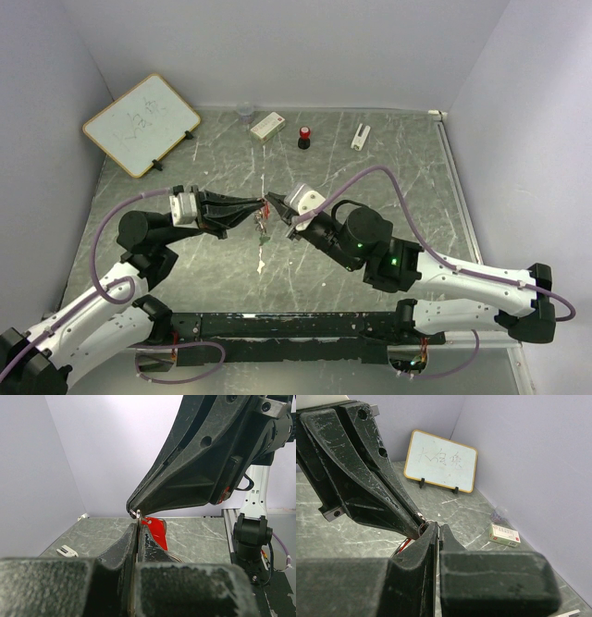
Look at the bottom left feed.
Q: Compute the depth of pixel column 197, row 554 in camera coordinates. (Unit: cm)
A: 59.0cm
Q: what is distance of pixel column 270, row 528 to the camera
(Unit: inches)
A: 17.8in
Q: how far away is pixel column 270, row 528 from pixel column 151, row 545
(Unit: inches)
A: 18.6in
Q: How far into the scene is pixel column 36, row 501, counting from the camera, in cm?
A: 73.1cm
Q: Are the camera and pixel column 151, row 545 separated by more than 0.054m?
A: yes
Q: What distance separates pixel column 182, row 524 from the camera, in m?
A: 0.754m
